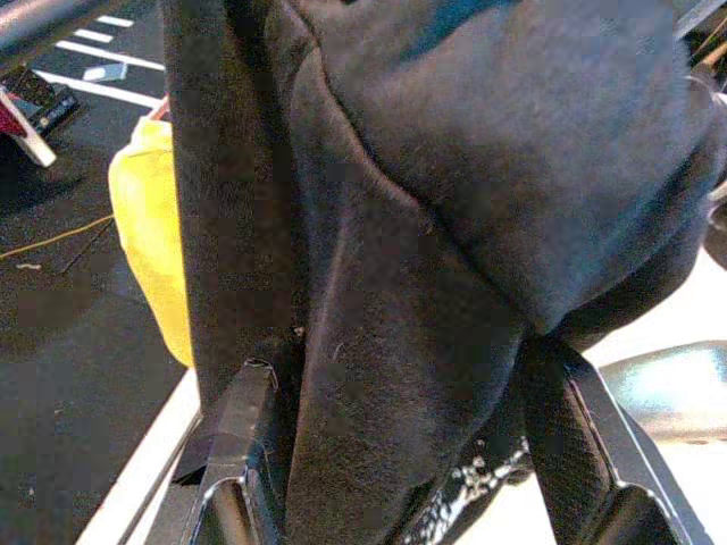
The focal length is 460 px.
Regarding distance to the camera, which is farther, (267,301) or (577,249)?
(267,301)

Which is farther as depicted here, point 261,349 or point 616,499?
point 261,349

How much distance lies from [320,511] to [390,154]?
7.6 centimetres

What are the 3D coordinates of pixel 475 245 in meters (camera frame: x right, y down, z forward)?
(0.015, -0.003, 0.062)

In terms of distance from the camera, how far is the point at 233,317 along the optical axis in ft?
0.372

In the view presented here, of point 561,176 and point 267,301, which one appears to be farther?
point 267,301

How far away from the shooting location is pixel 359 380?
0.077 metres

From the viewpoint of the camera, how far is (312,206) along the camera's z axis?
0.232ft

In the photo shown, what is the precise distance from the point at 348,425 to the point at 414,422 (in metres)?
0.012

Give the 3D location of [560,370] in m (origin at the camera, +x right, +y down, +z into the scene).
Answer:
(0.035, 0.018, 0.082)

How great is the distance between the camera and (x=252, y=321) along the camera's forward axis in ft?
0.371

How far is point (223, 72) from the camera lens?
9.8 centimetres

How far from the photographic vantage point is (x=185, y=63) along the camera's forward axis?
0.098m

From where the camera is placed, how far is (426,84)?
67mm

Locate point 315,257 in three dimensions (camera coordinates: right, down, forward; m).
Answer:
(-0.008, -0.002, 0.077)

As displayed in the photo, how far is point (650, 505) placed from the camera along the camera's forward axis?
2.42 inches

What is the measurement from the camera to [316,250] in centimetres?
7.5

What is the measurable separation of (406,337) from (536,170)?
32mm

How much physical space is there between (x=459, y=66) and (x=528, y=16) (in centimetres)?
1.3

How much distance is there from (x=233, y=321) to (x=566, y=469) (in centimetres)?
8.0

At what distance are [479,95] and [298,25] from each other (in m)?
0.040
